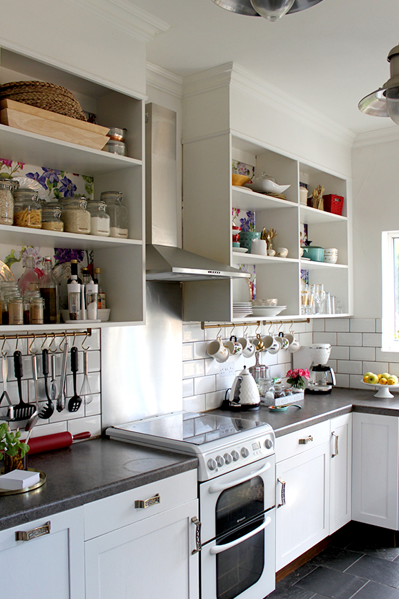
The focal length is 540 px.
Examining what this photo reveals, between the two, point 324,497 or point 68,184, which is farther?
point 324,497

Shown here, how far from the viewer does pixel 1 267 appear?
89.4 inches

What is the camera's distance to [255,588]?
8.33 ft

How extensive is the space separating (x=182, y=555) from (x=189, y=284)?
4.92ft

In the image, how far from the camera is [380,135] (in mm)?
4025

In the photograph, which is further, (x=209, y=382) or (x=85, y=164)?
(x=209, y=382)

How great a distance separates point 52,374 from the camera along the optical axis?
7.79ft

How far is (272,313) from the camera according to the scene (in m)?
3.40

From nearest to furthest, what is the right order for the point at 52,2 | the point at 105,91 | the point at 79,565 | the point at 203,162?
the point at 79,565 → the point at 52,2 → the point at 105,91 → the point at 203,162

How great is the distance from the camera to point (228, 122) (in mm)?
3010

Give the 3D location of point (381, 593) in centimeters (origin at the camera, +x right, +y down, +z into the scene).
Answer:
(95, 154, 276)

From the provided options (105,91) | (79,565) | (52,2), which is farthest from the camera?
(105,91)

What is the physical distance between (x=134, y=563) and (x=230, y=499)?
1.92ft

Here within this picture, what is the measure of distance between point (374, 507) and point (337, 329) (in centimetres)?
140

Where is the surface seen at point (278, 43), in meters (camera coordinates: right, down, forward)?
(0.40, -1.28, 2.71)

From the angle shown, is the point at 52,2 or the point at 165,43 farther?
the point at 165,43

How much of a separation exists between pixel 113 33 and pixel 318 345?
2515 millimetres

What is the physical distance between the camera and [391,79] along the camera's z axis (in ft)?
6.08

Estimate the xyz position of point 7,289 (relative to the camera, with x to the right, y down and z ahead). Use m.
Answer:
(-0.77, -0.04, 2.17)

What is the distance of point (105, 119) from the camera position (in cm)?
262

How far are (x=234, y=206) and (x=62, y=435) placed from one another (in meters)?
1.86

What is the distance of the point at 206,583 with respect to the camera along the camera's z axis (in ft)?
7.38

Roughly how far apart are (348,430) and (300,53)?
2.25 m
